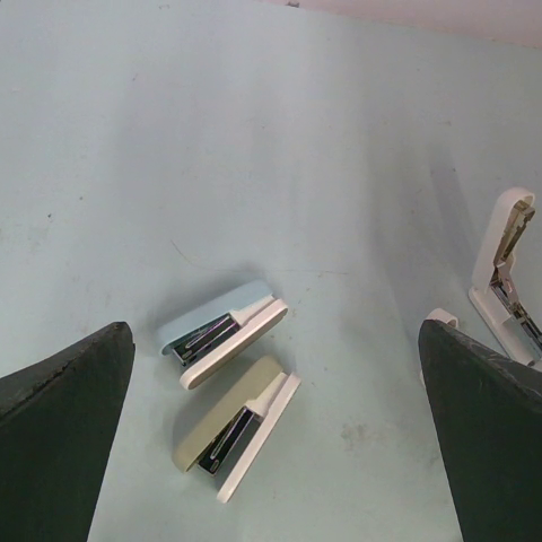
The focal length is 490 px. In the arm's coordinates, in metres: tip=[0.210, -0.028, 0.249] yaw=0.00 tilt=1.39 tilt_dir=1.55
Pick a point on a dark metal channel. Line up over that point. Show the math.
Dark metal channel: at (514, 305)
Where the gripper would land: (233, 446)
Error right in the image ≈ 0.242 m
Error up in the image ≈ 0.123 m
Image right, in the arm's axes = (cos(yaw), sin(yaw)) = (cos(0.00), sin(0.00)) = (1.000, 0.000)
Image up, in the arm's axes = (-sin(yaw), cos(yaw)) = (0.000, 1.000)
Move = error right × image right + error up × image up = 0.242 × (1.000, 0.000) + 0.123 × (0.000, 1.000) = (0.242, 0.123) m
New position = tip + move = (0.210, -0.028) + (0.242, 0.123) = (0.452, 0.095) m
Length of the move = √(0.242² + 0.123²) = 0.271 m
Lined up to begin with (within 0.02 m)? 0.271 ≥ 0.02, so no
